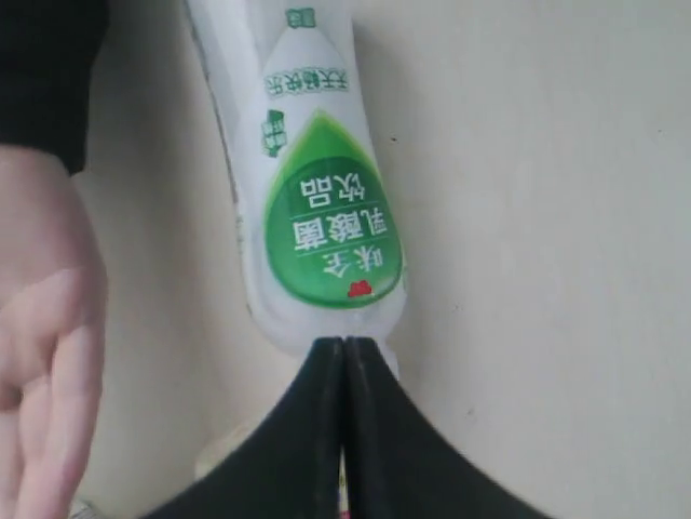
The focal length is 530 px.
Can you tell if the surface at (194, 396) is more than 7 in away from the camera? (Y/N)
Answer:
Y
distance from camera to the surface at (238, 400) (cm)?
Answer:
Roughly 25.5 cm from the viewpoint.
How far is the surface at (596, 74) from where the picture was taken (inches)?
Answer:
Its depth is about 8.4 in.
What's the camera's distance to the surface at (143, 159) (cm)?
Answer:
Estimated at 26.3 cm.
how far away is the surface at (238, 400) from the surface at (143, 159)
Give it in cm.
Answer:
About 12.6 cm apart.
